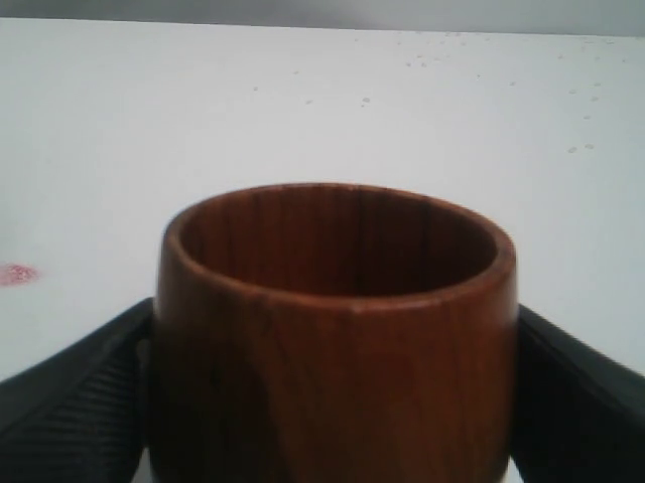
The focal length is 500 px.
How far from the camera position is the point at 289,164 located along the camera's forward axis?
26.8 centimetres

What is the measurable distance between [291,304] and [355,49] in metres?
0.360

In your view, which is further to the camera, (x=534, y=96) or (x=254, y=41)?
(x=254, y=41)

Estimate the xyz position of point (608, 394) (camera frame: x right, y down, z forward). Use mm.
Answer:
(42, 26, 74)

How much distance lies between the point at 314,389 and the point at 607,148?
0.907 feet

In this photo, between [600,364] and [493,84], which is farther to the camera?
[493,84]

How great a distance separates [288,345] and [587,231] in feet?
0.663

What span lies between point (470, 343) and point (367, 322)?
1.9 cm

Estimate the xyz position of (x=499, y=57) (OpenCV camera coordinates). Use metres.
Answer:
(0.137, -0.127, 0.386)

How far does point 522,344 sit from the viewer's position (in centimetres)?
9.4

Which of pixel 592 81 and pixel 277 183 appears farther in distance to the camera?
pixel 592 81

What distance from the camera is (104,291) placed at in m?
0.196

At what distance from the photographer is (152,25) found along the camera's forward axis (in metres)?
0.430

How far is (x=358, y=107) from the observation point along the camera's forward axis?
32.0cm

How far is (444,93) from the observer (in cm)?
33.7

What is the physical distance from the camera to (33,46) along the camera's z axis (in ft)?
1.267

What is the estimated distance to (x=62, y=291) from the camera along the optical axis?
19.5cm
